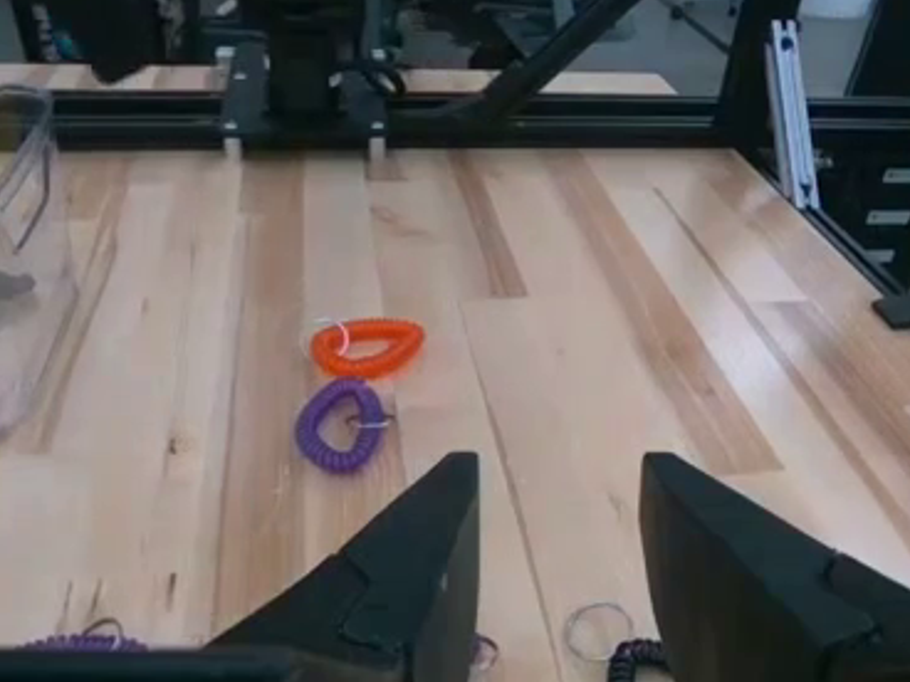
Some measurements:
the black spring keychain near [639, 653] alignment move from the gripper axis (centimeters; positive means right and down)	4.3, 14.9
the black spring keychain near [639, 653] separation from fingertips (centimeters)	21.0
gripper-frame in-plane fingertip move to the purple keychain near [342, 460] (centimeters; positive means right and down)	-7.8, 11.3
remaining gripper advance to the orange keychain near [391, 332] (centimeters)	31.9
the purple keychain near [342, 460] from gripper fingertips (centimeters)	26.3
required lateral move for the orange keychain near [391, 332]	left
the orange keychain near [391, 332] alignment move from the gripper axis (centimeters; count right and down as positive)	-6.6, 8.4
